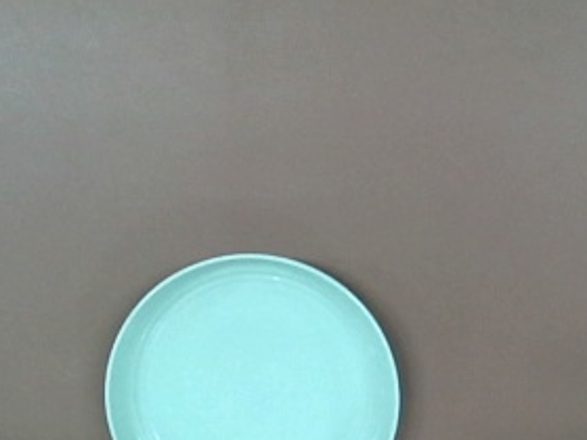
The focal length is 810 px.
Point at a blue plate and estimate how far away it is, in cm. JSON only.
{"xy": [252, 380], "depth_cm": 56.5}
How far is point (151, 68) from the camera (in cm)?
54.3
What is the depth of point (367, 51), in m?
0.54
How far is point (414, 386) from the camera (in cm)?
56.7
